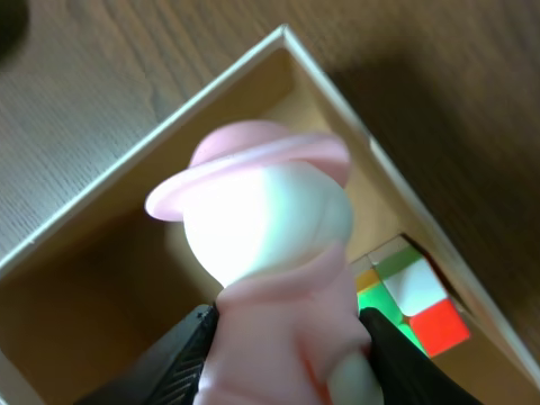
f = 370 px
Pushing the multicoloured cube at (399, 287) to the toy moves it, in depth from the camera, closer
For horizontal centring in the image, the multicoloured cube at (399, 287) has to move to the left.
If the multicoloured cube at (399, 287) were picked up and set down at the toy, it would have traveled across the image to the left.
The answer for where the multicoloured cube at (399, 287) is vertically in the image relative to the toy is down.
